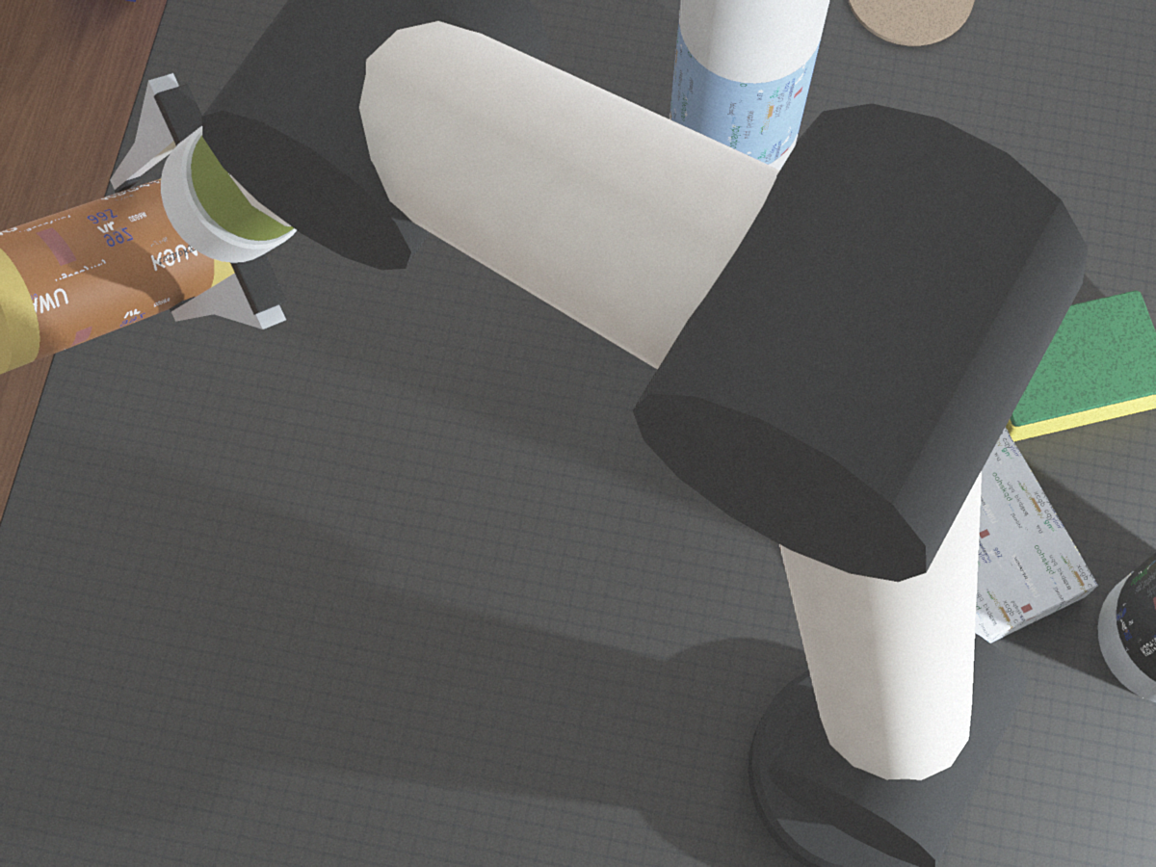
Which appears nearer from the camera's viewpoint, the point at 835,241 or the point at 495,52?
the point at 835,241

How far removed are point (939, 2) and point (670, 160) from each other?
0.758 meters

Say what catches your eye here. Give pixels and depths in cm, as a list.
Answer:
- sponge (1091, 368): 111.5 cm

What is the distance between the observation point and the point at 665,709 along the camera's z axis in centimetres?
108.3

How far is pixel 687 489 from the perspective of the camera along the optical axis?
44.47 inches

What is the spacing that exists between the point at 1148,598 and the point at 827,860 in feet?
0.787

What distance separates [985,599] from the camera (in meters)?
1.072

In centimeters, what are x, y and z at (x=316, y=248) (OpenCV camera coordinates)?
(-17.9, -12.7, 118.6)

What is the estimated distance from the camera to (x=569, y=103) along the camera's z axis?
59.4 centimetres

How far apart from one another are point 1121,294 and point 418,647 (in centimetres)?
50.9

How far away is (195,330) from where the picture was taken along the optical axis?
1167 millimetres

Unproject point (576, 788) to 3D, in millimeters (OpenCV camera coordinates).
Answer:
(-1, 218, 1068)

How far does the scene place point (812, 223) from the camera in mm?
497

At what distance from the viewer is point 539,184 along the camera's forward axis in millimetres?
578

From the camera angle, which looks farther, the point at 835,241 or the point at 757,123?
the point at 757,123

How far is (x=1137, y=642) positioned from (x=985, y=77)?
42.6cm

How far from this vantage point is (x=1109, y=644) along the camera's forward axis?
42.42 inches

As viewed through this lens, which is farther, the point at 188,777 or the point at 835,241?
the point at 188,777
